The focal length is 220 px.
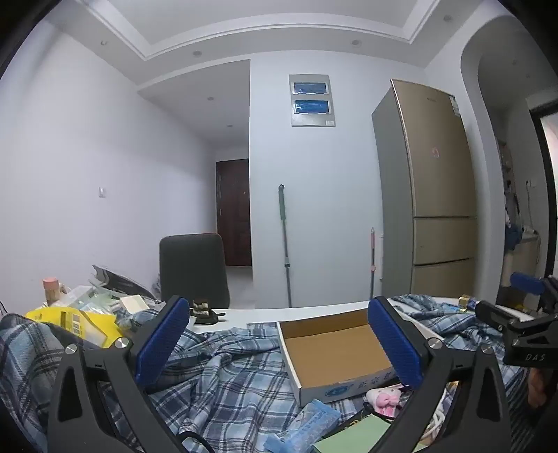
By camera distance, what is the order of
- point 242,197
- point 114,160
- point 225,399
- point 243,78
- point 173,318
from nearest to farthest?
point 173,318
point 225,399
point 114,160
point 243,78
point 242,197

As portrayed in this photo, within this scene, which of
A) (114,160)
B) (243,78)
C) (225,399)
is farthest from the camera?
(243,78)

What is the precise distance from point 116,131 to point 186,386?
2162 mm

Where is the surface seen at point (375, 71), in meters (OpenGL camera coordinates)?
(0.844, 1.431, -1.327)

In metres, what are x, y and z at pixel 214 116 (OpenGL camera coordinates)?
(-0.928, 1.704, -2.631)

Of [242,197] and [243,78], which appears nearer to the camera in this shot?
[243,78]

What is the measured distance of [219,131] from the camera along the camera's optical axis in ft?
10.573

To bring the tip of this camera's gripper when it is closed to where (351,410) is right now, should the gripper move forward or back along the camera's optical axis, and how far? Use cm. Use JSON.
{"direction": "forward", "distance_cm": 5.6}

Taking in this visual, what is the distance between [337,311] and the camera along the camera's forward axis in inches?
20.12

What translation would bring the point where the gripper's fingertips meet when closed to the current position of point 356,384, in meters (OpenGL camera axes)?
(0.096, -0.151, -0.074)

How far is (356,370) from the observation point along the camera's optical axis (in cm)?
26.4

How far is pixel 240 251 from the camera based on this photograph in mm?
4191

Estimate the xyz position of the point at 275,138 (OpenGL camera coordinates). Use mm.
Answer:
(-25, 710, -1458)

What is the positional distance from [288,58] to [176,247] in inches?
68.59

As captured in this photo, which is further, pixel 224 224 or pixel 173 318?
pixel 224 224

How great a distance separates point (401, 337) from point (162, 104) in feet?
9.684

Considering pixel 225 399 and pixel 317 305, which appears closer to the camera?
pixel 225 399

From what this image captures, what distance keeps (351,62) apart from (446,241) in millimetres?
1630

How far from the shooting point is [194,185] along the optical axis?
323.6cm

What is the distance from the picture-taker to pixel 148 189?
6.667 ft

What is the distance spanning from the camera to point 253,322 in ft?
1.527

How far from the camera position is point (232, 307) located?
7.986 ft

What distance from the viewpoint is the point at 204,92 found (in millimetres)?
1946

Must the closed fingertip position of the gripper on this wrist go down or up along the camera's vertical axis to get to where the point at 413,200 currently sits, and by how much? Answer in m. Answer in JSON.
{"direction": "up", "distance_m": 0.212}

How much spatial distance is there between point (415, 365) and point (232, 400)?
0.259 metres

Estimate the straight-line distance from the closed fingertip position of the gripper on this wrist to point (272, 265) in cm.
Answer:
140.1

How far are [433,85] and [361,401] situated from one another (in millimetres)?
2385
